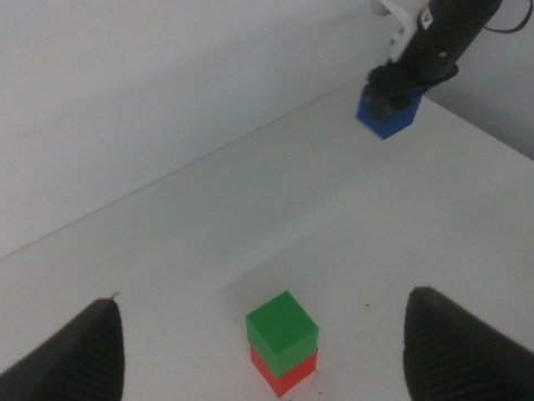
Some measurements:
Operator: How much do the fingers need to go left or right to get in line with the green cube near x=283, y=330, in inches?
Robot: 1.2 in right
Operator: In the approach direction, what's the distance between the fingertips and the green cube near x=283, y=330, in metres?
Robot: approx. 0.298 m
